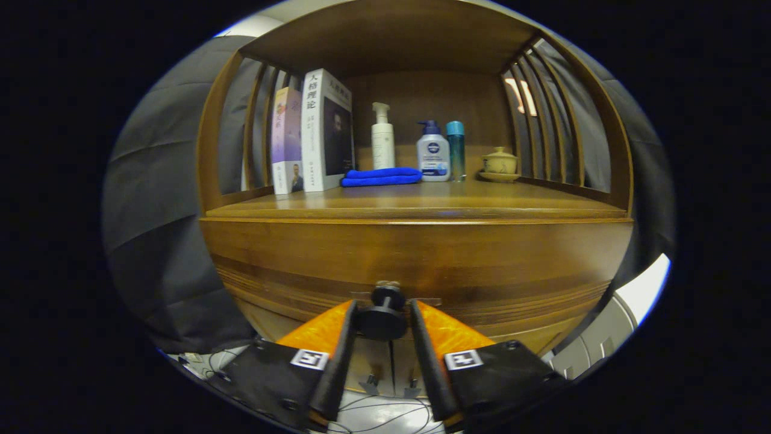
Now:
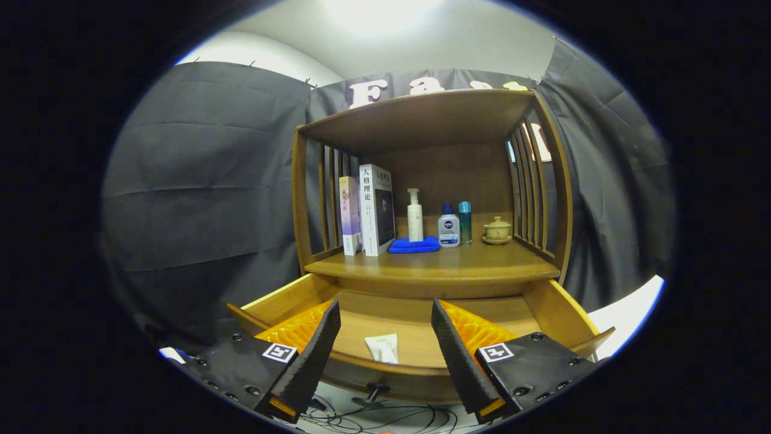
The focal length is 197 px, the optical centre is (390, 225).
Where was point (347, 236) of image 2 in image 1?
[278, 164]
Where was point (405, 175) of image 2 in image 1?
[370, 98]
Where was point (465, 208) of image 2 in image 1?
[456, 130]
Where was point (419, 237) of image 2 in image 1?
[389, 165]
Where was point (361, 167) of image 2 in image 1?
[308, 74]
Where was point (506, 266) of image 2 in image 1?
[548, 199]
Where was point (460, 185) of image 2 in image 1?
[444, 111]
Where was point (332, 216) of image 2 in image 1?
[262, 142]
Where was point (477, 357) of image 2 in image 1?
on the gripper
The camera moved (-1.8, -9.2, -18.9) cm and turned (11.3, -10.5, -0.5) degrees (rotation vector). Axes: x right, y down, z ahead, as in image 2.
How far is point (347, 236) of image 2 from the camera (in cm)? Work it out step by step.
Match in image 1: (278, 164)
Lens distortion: too large to triangulate
Estimated depth: about 52.4 cm
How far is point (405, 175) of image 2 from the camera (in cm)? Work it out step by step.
Match in image 1: (370, 98)
Lens distortion: too large to triangulate
Estimated depth: about 67.7 cm
